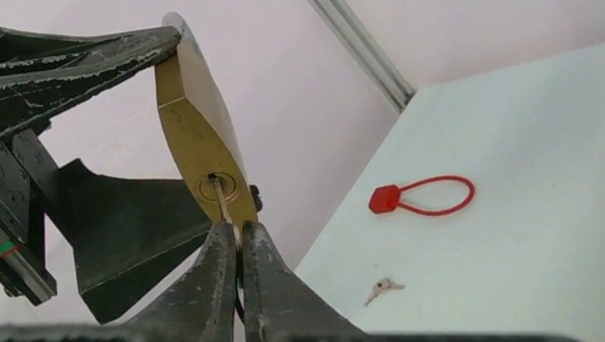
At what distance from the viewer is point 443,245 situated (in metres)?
0.572

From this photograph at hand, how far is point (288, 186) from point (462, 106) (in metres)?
0.266

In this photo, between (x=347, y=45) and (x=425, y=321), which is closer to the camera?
(x=425, y=321)

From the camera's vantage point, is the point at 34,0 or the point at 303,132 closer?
the point at 34,0

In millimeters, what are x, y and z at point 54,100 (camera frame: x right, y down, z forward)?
(-76, -22, 158)

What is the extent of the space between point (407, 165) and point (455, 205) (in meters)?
0.138

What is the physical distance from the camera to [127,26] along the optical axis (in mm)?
679

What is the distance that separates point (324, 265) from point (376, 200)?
105mm

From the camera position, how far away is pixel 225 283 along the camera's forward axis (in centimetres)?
9.9

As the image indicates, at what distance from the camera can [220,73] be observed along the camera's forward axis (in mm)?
752

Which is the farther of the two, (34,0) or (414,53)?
(414,53)

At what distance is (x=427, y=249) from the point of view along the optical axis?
0.585 m

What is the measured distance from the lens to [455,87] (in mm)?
806

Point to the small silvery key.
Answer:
(228, 216)

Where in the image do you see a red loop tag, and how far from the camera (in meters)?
(419, 197), 0.660 meters

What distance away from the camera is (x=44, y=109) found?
0.517 ft

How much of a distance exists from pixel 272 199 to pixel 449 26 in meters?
0.345

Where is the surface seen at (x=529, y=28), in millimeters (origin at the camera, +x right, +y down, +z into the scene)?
(281, -178, 702)

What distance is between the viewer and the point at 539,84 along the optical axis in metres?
0.674
